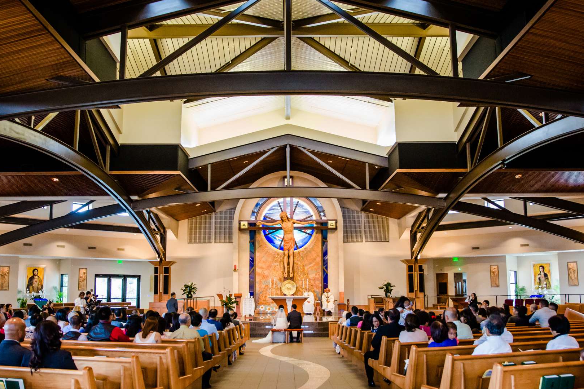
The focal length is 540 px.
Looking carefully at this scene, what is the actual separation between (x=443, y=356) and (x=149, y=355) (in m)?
3.05

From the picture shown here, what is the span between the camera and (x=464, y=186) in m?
12.2

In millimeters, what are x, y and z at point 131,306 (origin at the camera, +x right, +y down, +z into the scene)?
(-6341, 4426, 21068)

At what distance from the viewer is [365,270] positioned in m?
21.9

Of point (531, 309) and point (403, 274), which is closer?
point (531, 309)

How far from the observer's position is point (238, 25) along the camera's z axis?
10.7m

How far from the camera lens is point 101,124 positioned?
1147 centimetres

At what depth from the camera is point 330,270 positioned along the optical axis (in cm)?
2171

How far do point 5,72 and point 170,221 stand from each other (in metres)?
14.3

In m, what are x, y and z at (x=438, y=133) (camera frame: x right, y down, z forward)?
(3.47, -1.45, 12.89)

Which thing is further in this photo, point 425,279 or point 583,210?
point 425,279

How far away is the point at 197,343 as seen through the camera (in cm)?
688

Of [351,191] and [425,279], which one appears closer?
[351,191]

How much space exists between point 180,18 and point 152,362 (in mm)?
7419

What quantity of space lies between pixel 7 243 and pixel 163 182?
530 cm

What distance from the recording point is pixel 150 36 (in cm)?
1011

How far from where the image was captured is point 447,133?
12.9 metres

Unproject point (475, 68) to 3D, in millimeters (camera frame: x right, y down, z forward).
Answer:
(2913, -2004, 8652)

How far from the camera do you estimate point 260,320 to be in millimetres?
18810

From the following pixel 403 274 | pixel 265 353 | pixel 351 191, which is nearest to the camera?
pixel 265 353

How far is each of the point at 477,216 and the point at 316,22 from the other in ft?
36.2

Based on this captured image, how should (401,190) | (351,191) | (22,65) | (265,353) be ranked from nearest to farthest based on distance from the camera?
(22,65), (265,353), (351,191), (401,190)

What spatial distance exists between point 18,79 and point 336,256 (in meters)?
16.7
